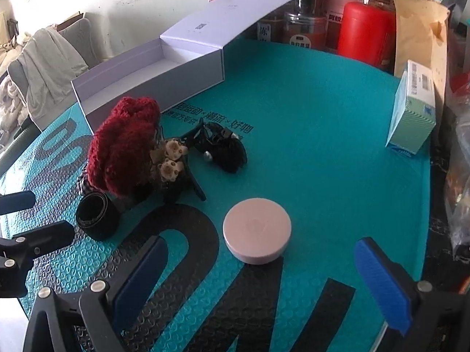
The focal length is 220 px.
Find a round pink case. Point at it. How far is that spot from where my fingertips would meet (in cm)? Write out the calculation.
Where the fingertips would meet: at (262, 233), depth ≈ 12.9 cm
Round pink case: at (257, 230), depth ≈ 15.2 cm
Forward = object depth - fingertip depth = 15.2 - 12.9 = 2.3 cm
Right of the fingertips ≈ -0.3 cm
Down from the fingertips ≈ 0.4 cm
Distance = sqrt(forward^2 + right^2 + down^2) = sqrt(2.3^2 + (-0.3)^2 + 0.4^2) = 2.4 cm
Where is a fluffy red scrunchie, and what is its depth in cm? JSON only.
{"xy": [123, 149], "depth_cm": 13.9}
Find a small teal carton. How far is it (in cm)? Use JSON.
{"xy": [413, 106], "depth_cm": 18.9}
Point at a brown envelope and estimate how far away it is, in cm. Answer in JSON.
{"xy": [418, 41], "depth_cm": 22.9}
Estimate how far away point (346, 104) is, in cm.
29.9
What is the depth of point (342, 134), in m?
0.259
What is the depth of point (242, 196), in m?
0.202
